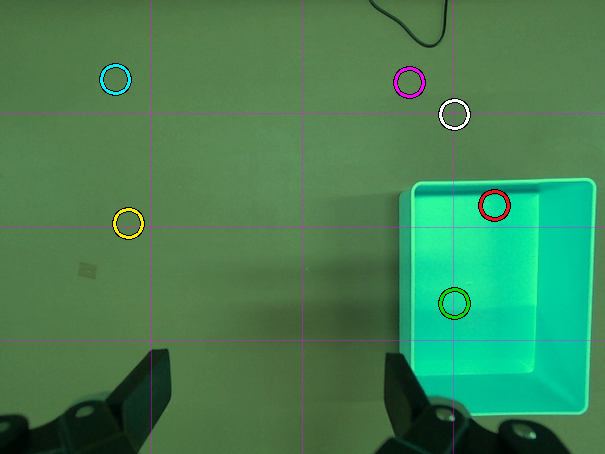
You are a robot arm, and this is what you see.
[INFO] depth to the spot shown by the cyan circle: 56.6 centimeters
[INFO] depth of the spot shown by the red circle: 57.2 centimeters
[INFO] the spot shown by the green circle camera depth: 58.5 centimeters
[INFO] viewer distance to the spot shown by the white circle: 56.6 centimeters
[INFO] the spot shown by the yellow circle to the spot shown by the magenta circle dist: 49.3 centimeters
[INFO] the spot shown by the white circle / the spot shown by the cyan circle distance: 53.3 centimeters
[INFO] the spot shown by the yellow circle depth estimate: 58.2 centimeters
